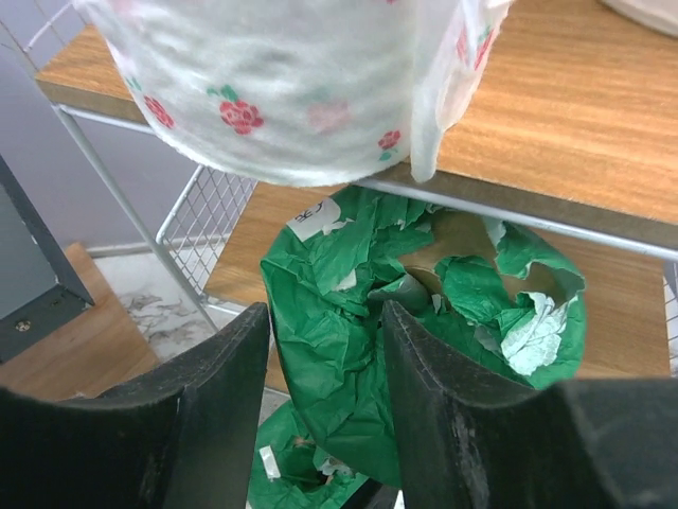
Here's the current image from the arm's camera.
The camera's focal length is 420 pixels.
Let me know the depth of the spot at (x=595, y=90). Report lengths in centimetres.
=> 12.5 centimetres.
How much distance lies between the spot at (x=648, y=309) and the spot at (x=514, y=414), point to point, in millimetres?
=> 282 millimetres.
